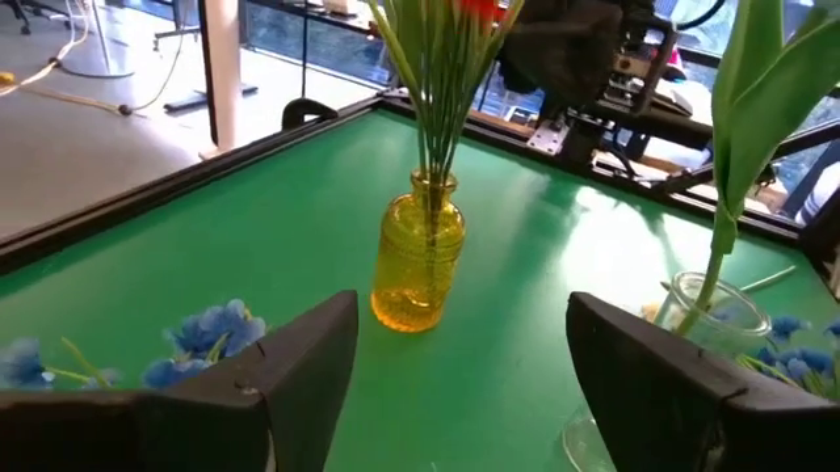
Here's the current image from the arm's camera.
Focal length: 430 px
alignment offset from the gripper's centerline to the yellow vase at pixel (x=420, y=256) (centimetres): 1.4 left, 6.6 down
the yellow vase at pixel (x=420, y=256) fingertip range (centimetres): 21.2
